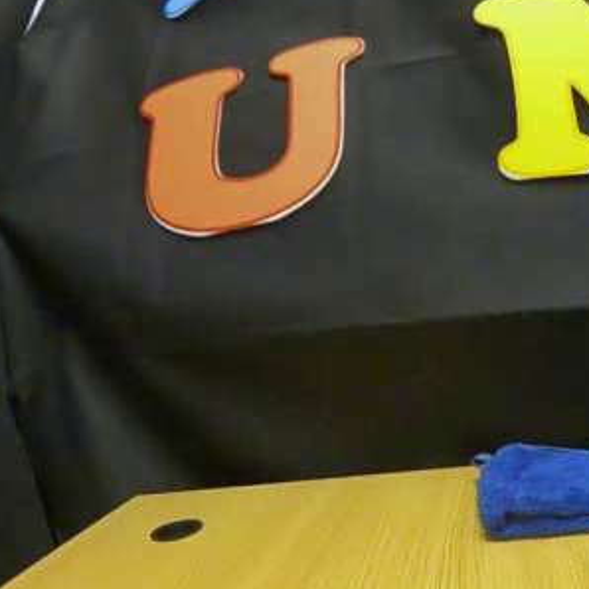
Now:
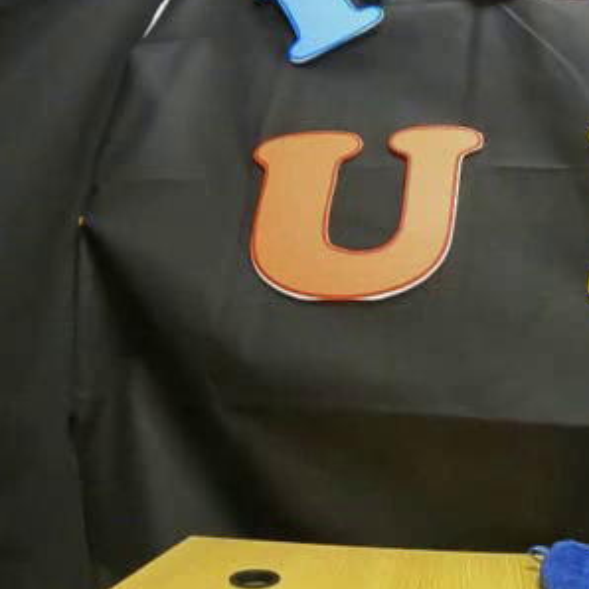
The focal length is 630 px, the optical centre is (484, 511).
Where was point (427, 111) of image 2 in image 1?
[306, 32]
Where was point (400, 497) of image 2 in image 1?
[336, 422]
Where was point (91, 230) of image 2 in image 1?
[1, 216]
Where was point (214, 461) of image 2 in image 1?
[153, 415]
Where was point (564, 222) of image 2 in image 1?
[462, 106]
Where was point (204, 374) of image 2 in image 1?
[125, 331]
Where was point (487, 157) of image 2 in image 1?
[370, 60]
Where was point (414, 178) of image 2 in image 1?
[297, 95]
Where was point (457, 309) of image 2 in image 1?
[360, 213]
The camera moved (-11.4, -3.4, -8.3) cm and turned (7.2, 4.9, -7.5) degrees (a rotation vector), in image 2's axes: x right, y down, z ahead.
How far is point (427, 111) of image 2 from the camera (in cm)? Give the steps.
In image 1: (306, 32)
Lens distortion: too large to triangulate
Depth ~ 70.3 cm
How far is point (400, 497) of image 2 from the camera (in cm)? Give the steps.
In image 1: (336, 422)
Lens distortion: too large to triangulate
Depth ~ 78.1 cm
